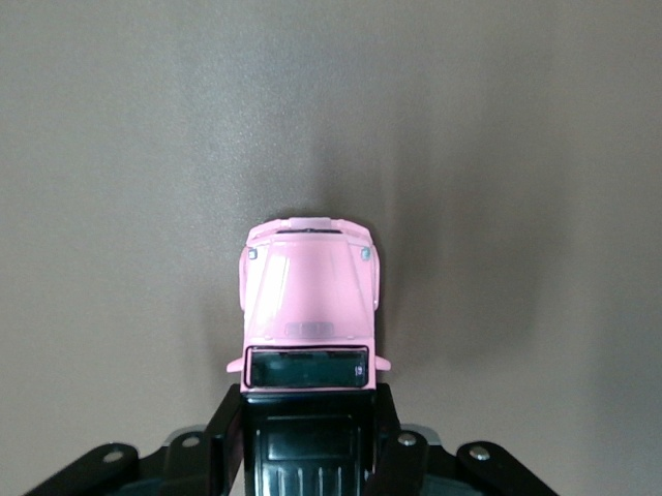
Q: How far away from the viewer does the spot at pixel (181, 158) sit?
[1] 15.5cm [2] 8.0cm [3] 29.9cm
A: [1]
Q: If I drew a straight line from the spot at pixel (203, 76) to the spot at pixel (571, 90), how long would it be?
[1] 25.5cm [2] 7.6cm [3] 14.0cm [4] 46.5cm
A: [3]
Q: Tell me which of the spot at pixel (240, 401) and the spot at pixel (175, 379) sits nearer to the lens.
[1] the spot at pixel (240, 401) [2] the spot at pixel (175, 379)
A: [1]
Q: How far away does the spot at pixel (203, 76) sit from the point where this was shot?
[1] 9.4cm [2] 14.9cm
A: [2]
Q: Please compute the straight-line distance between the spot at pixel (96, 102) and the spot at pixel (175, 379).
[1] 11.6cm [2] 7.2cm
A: [1]
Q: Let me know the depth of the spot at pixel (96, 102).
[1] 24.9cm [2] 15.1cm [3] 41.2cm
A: [2]
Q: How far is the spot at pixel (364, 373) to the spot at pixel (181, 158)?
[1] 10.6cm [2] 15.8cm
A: [1]
